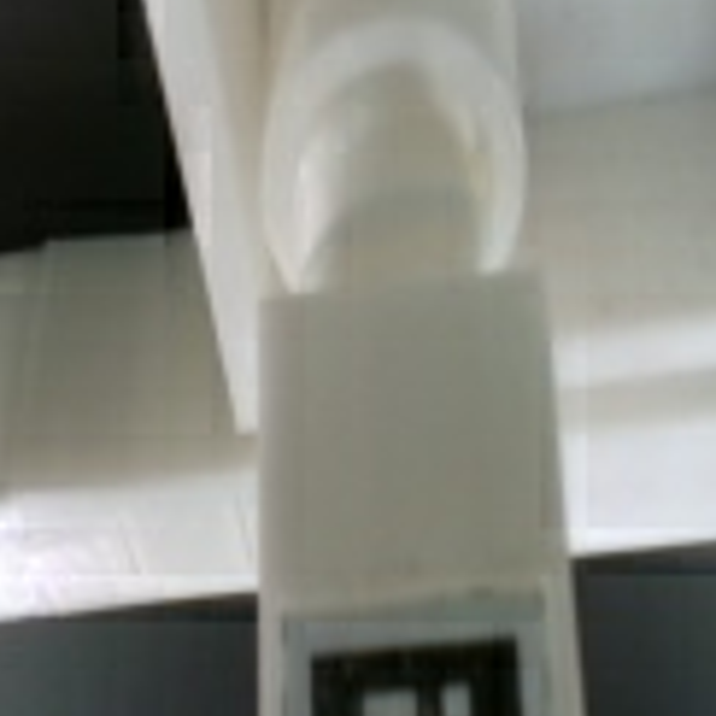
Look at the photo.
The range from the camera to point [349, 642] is 91 mm.
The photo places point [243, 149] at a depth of 116 mm.
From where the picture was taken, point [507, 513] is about 94 mm away.
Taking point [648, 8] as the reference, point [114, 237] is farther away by 24 mm.
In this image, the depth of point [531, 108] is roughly 147 mm.
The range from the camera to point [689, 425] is 138 mm.
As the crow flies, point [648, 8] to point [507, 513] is 64 mm.
